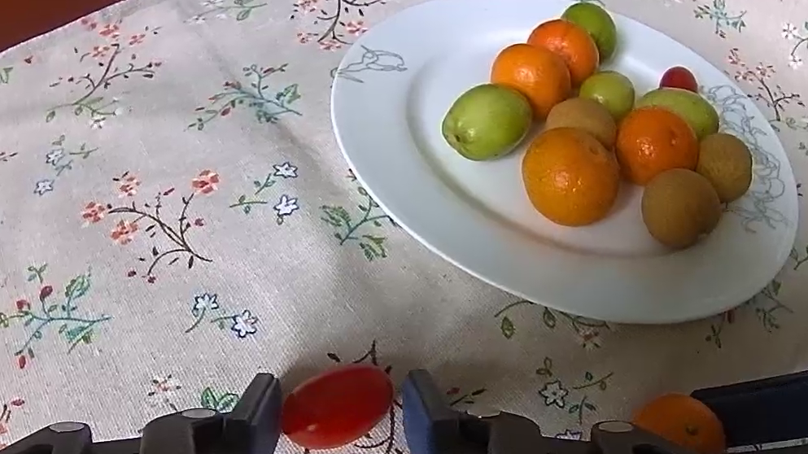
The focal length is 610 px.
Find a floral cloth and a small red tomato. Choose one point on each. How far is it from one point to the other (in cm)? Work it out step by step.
Floral cloth: at (125, 217), depth ≈ 21.7 cm
Small red tomato: at (338, 404), depth ≈ 15.8 cm
Difference in the image plane ≈ 9.6 cm
Depth difference = 21.7 - 15.8 = 5.9 cm
Total distance = sqrt(difference in the image plane^2 + depth difference^2) = sqrt(9.6^2 + 5.9^2) = 11.3 cm
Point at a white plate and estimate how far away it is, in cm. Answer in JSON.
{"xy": [401, 77], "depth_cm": 25.4}
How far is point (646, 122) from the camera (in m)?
0.207
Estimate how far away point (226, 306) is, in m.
0.191
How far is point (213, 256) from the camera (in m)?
0.204
